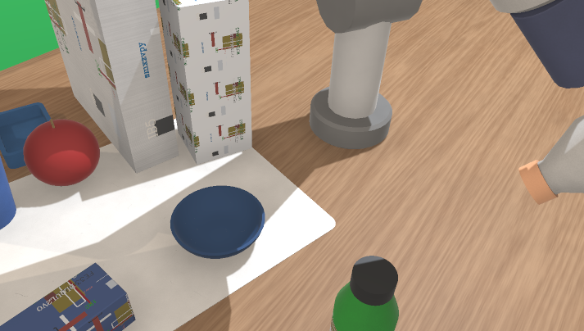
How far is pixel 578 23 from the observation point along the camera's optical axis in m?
0.235

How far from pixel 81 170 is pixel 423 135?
0.420m

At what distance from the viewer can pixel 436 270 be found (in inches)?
18.58

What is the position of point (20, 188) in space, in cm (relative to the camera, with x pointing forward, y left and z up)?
(53.5, 29.8, -2.6)

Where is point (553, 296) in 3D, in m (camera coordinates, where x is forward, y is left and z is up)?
(0.453, -0.251, -0.127)

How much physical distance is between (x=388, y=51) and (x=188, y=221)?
0.487 m

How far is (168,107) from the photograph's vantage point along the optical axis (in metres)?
0.535

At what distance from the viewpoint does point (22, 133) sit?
60.3 centimetres

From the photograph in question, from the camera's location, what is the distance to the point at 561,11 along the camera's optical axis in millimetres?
233

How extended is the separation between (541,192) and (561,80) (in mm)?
96

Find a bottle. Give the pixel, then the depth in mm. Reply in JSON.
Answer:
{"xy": [365, 310], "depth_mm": 312}

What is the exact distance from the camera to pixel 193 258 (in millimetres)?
473

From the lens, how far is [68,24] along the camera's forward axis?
1.748 feet

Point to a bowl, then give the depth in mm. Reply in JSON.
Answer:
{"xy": [217, 221], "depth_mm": 504}

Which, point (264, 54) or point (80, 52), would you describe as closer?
point (80, 52)

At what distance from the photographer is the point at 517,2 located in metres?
0.243

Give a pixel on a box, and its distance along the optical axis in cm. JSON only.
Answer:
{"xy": [208, 62], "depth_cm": 49.6}

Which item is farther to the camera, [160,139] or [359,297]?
[160,139]

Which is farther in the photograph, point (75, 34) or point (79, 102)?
point (79, 102)

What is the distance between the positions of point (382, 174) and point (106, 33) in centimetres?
33.6
